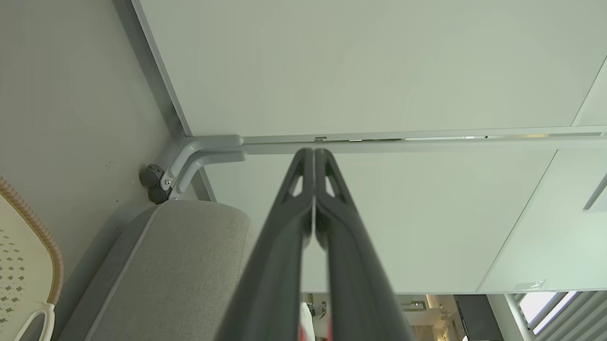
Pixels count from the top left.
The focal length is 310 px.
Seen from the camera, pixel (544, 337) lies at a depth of 140 in.
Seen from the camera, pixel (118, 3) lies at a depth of 28 in.
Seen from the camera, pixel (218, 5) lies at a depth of 27 in.
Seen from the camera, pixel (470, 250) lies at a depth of 52 in.
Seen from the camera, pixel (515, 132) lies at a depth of 35 in.
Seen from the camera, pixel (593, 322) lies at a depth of 115 in.
